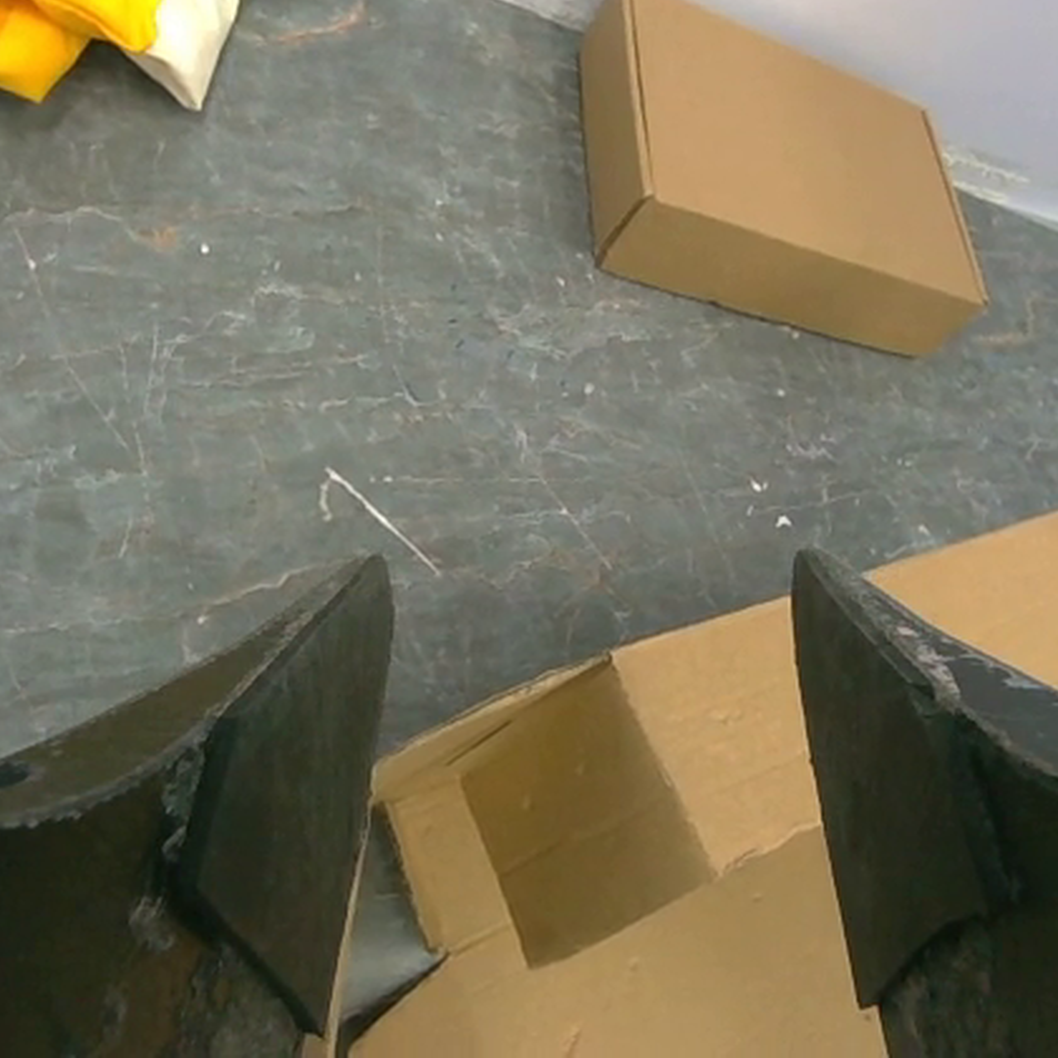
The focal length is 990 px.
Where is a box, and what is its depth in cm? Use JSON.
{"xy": [772, 187], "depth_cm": 58.2}
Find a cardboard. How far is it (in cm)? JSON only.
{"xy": [615, 862], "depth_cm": 24.0}
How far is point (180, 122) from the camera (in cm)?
48.1
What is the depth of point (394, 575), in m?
0.427
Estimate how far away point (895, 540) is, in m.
0.590
